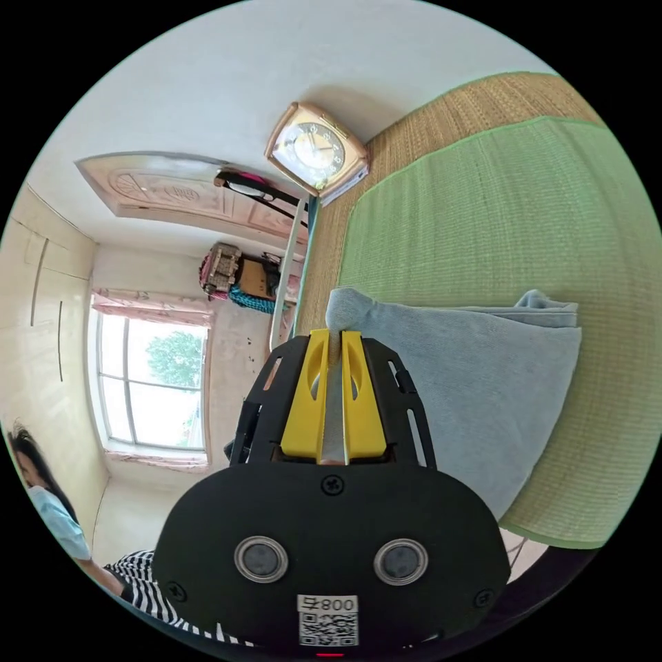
Prompt: Range to the spot at pixel (x=190, y=414) in meters? Round it.
Response: 3.0 m

Prompt: Find the depth of the spot at pixel (x=397, y=264). I need it in meters. Round it.
Response: 0.5 m

Prompt: depth of the spot at pixel (x=188, y=241)
I need it in meters. Round it.
Response: 2.1 m

Prompt: How far apart are the spot at pixel (x=169, y=421) and the spot at pixel (x=267, y=274) in real space, point to point in meters? Round it.
Response: 3.4 m

